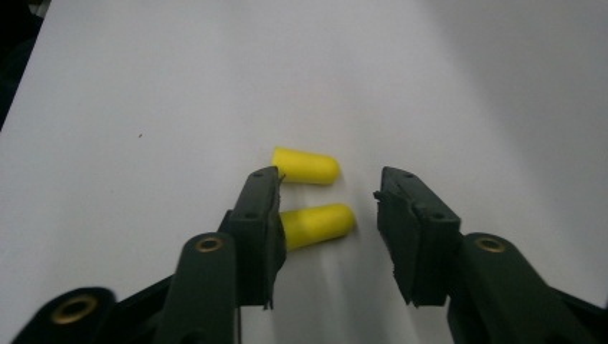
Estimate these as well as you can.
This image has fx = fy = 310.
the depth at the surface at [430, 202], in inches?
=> Looks like 2.9 in.
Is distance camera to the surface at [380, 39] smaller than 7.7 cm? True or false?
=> False.
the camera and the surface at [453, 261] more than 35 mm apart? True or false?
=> True.
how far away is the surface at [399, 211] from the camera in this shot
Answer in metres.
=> I'd say 0.080 m.
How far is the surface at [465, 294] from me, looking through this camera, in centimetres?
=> Roughly 6.3 cm from the viewpoint.
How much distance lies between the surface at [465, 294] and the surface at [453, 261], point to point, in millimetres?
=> Roughly 7 mm in a straight line.
